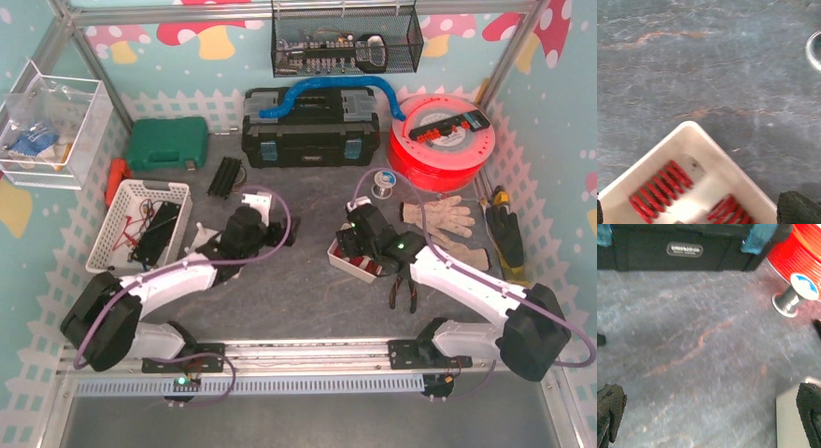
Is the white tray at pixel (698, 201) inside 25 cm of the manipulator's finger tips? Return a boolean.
true
